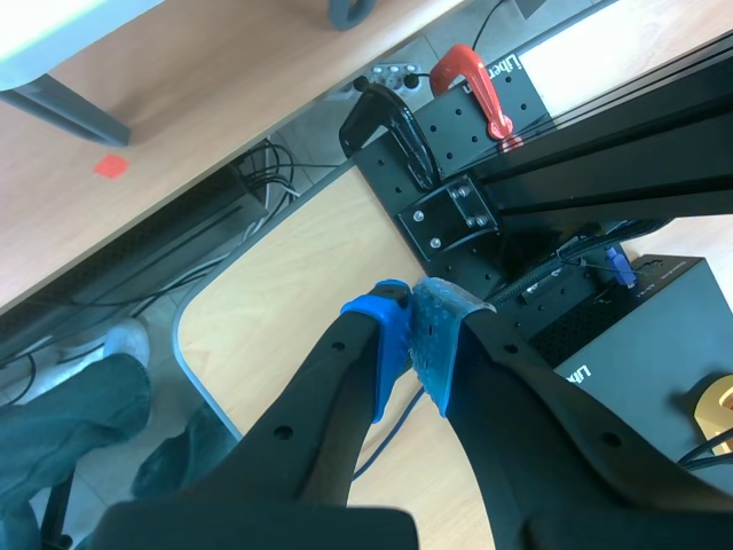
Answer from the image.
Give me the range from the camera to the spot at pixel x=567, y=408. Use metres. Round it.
0.07 metres

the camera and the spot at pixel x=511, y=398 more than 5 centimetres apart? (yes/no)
Yes

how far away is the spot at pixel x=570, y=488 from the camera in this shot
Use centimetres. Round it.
7 centimetres

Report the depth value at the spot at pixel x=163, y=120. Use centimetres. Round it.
41 centimetres

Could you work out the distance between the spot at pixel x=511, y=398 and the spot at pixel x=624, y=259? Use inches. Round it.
16 inches

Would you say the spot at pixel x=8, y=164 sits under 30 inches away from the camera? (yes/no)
Yes

